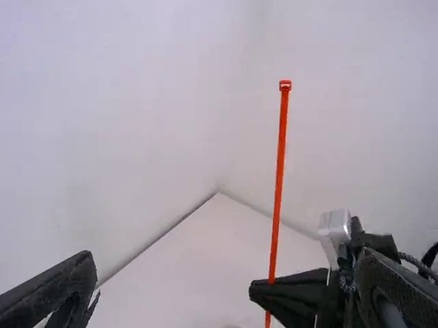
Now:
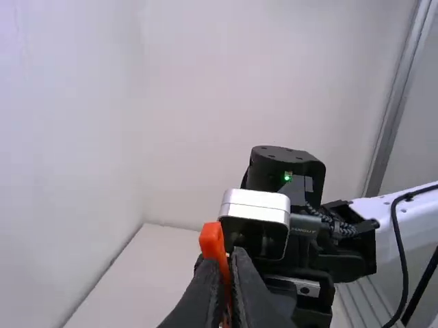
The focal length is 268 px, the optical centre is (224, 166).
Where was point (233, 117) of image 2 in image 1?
[338, 113]
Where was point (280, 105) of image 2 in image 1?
[395, 111]
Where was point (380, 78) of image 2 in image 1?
out of view
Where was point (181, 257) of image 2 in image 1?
[246, 233]
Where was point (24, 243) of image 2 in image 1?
[134, 173]
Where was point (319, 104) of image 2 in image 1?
out of view
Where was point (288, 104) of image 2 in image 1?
[406, 112]
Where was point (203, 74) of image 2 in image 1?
[320, 61]
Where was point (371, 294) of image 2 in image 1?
out of view
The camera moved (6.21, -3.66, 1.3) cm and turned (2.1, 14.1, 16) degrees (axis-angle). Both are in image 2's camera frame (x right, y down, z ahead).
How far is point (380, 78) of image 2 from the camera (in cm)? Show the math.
Same point in image 1: out of view, so can't triangulate
Depth by eye ≈ 81.1 cm
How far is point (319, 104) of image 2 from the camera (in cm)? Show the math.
Same point in image 1: out of view, so can't triangulate
Depth by eye ≈ 85.4 cm
